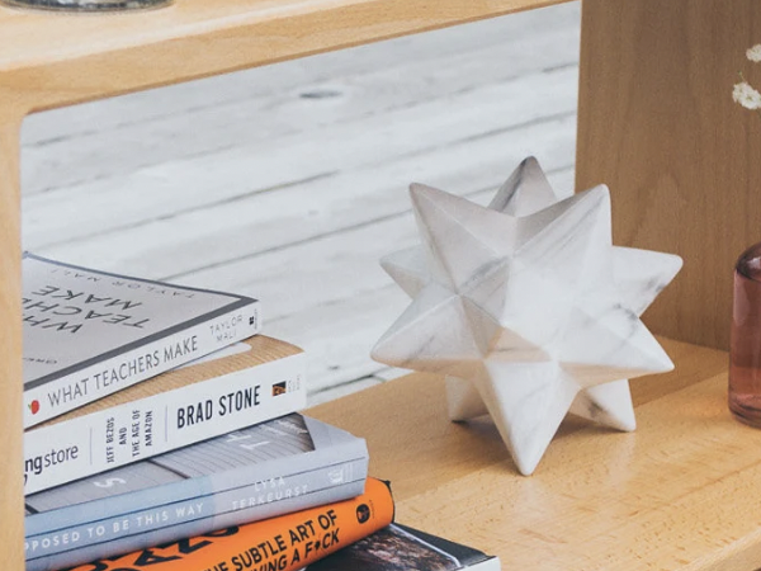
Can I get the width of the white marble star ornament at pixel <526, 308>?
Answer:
14cm
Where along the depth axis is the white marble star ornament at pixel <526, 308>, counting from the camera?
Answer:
163cm
